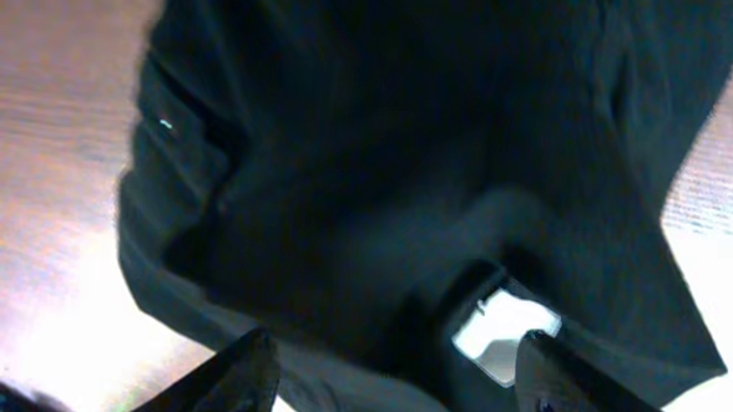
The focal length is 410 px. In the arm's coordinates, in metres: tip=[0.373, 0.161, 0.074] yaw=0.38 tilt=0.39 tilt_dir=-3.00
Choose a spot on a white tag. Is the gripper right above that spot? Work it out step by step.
White tag: pixel (507, 315)
Spot straight below the gripper: (443, 270)
Offset right in the picture ≈ 0.021 m
Offset up in the picture ≈ -0.018 m
Picture right, in the arm's axes = (cos(yaw), sin(yaw)) = (cos(0.38), sin(0.38)) = (0.929, 0.371)
Picture up, in the arm's axes = (-sin(yaw), cos(yaw)) = (-0.371, 0.929)
Move = offset right × picture right + offset up × picture up = 0.021 × (0.929, 0.371) + (-0.018) × (-0.371, 0.929) = (0.026, -0.009) m
Goal = tip + move = (0.373, 0.161) + (0.026, -0.009) = (0.399, 0.152) m
Length of the move = √(0.026² + (-0.009)²) = 0.028 m
Lined up (within 0.02 m)? 0.028 ≥ 0.02, so no
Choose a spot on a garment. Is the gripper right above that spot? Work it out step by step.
Garment: pixel (400, 128)
Spot straight below the gripper: (443, 270)
Offset right in the picture ≈ -0.015 m
Offset up in the picture ≈ 0.045 m
Picture right, in the arm's axes = (cos(yaw), sin(yaw)) = (cos(0.38), sin(0.38)) = (0.929, 0.371)
Picture up, in the arm's axes = (-sin(yaw), cos(yaw)) = (-0.371, 0.929)
Move = offset right × picture right + offset up × picture up = -0.015 × (0.929, 0.371) + 0.045 × (-0.371, 0.929) = (-0.031, 0.036) m
Goal = tip + move = (0.373, 0.161) + (-0.031, 0.036) = (0.342, 0.197) m
Length of the move = √((-0.031)² + 0.036²) = 0.048 m
Lined up (within 0.02 m)? 0.048 ≥ 0.02, so no
